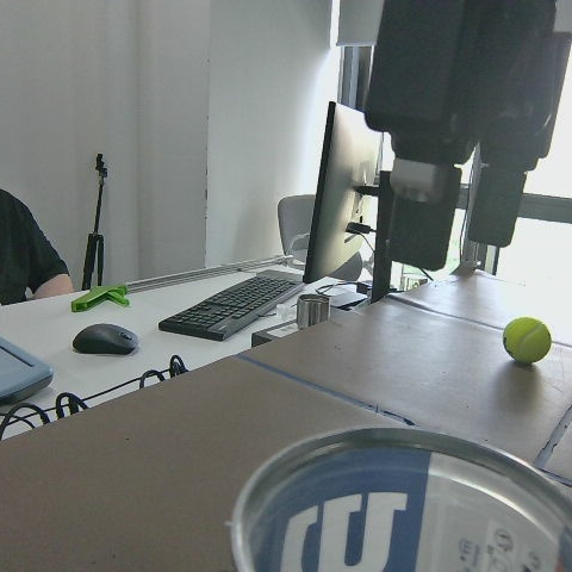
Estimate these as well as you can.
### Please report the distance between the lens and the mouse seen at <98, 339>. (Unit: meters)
around 0.957 m

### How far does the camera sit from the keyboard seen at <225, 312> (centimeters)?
around 116.6 cm

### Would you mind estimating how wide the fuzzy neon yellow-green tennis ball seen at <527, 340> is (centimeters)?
around 6.4 cm

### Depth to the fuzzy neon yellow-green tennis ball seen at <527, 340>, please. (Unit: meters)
around 0.773 m

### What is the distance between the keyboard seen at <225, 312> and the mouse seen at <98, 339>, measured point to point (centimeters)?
around 27.3 cm

